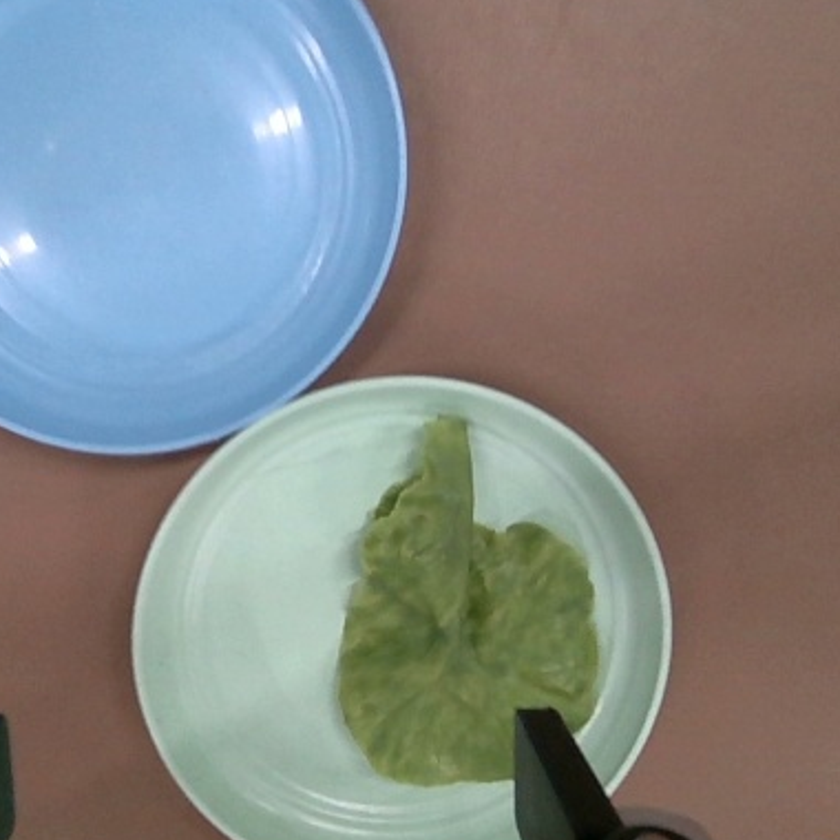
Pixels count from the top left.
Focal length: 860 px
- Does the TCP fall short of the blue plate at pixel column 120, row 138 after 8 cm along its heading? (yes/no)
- yes
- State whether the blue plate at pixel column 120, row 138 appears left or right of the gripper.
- Left, no doubt.
